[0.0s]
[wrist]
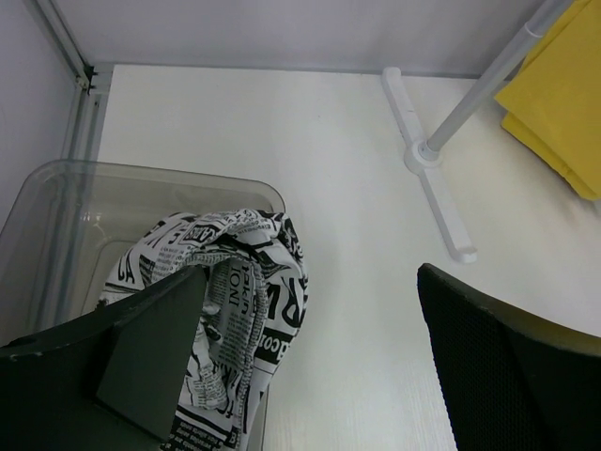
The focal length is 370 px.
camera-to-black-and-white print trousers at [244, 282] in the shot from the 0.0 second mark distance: 40.4 cm
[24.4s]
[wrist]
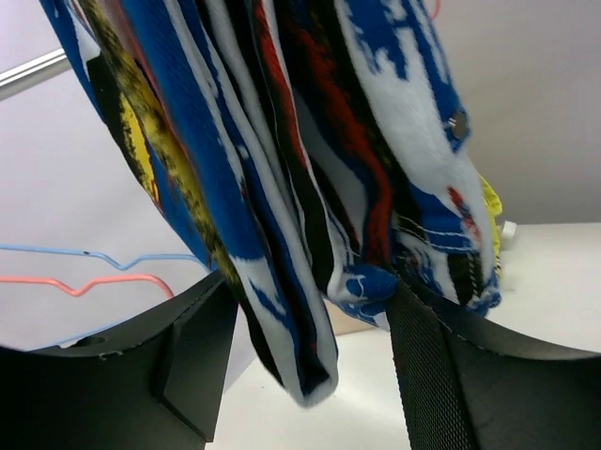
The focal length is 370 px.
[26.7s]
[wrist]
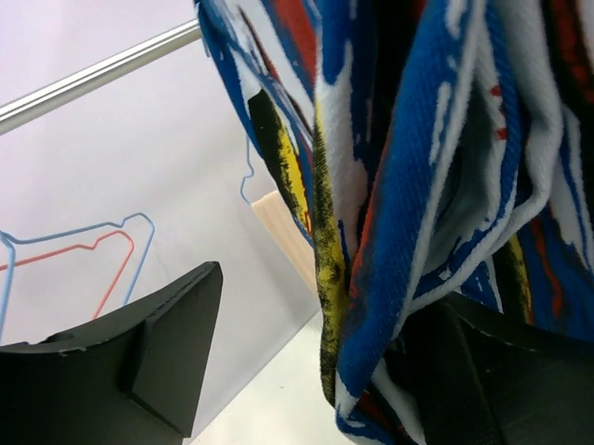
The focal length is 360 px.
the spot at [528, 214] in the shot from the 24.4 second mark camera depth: 54.0 cm
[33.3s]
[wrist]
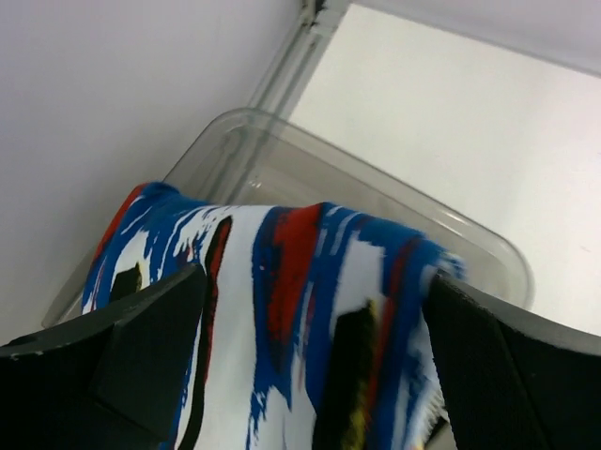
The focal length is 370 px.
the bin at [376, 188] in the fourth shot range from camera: 32.1 cm
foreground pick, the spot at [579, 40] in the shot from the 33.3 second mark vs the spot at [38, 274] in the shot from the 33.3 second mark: The spot at [38, 274] in the shot from the 33.3 second mark
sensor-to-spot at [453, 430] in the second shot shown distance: 7.5 cm
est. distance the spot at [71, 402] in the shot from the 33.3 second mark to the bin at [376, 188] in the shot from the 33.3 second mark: 28.2 cm
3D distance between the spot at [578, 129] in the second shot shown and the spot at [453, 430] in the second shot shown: 49.6 cm
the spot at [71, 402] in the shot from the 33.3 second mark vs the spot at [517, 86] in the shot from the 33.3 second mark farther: The spot at [517, 86] in the shot from the 33.3 second mark
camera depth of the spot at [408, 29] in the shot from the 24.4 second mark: 7.9 cm
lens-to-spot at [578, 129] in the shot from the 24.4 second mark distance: 43.7 cm
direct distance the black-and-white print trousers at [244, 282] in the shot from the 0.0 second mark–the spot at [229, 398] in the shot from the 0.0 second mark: 12.1 cm
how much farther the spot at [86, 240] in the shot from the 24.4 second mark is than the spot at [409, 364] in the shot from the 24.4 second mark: 43.4 cm
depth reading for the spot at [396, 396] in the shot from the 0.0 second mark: 46.0 cm
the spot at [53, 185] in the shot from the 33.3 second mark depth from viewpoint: 25.9 cm
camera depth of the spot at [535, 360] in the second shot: 4.7 cm
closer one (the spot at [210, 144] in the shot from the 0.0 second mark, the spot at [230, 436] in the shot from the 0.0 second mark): The spot at [230, 436] in the shot from the 0.0 second mark
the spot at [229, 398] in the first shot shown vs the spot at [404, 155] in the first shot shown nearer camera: The spot at [229, 398] in the first shot shown
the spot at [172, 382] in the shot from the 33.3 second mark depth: 11.7 cm
